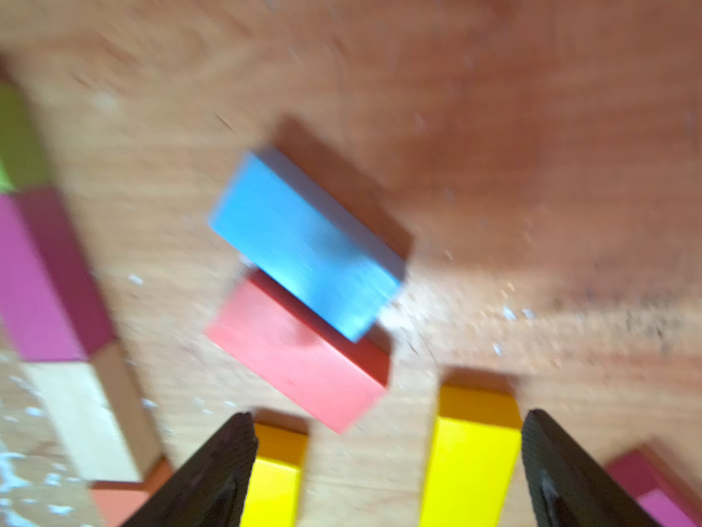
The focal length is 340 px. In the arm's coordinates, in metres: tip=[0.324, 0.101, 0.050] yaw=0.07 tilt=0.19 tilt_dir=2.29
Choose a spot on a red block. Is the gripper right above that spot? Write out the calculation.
Red block: at (331, 374)
Going straight down, the gripper lands at: (403, 350)
Offset right in the picture ≈ -0.023 m
Offset up in the picture ≈ 0.001 m
Picture right, in the arm's axes = (cos(yaw), sin(yaw)) = (cos(0.07), sin(0.07)) = (0.998, 0.070)
Picture up, in the arm's axes = (-sin(yaw), cos(yaw)) = (-0.070, 0.998)
Move = offset right * picture right + offset up * picture up = -0.023 * (0.998, 0.070) + 0.001 * (-0.070, 0.998) = (-0.023, -0.001) m
Target = tip + move = (0.324, 0.101) + (-0.023, -0.001) = (0.301, 0.100) m
Length of the move = sqrt((-0.023)^2 + (-0.001)^2) = 0.023 m
Lined up (within 0.02 m)? 0.023 >= 0.02, so no
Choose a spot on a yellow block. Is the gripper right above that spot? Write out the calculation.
Yellow block: at (475, 449)
Going straight down, the gripper lands at: (403, 350)
Offset right in the picture ≈ 0.028 m
Offset up in the picture ≈ -0.027 m
Picture right, in the arm's axes = (cos(yaw), sin(yaw)) = (cos(0.07), sin(0.07)) = (0.998, 0.070)
Picture up, in the arm's axes = (-sin(yaw), cos(yaw)) = (-0.070, 0.998)
Move = offset right * picture right + offset up * picture up = 0.028 * (0.998, 0.070) + (-0.027) * (-0.070, 0.998) = (0.030, -0.025) m
Target = tip + move = (0.324, 0.101) + (0.030, -0.025) = (0.354, 0.076) m
Length of the move = sqrt(0.030^2 + (-0.025)^2) = 0.039 m
Lined up (within 0.02 m)? 0.039 >= 0.02, so no
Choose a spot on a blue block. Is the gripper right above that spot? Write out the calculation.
Blue block: at (278, 217)
Going straight down, the gripper lands at: (403, 350)
Offset right in the picture ≈ -0.036 m
Offset up in the picture ≈ 0.053 m
Picture right, in the arm's axes = (cos(yaw), sin(yaw)) = (cos(0.07), sin(0.07)) = (0.998, 0.070)
Picture up, in the arm's axes = (-sin(yaw), cos(yaw)) = (-0.070, 0.998)
Move = offset right * picture right + offset up * picture up = -0.036 * (0.998, 0.070) + 0.053 * (-0.070, 0.998) = (-0.040, 0.050) m
Target = tip + move = (0.324, 0.101) + (-0.040, 0.050) = (0.284, 0.151) m
Length of the move = sqrt((-0.040)^2 + 0.050^2) = 0.064 m
Lined up (within 0.02 m)? 0.064 >= 0.02, so no
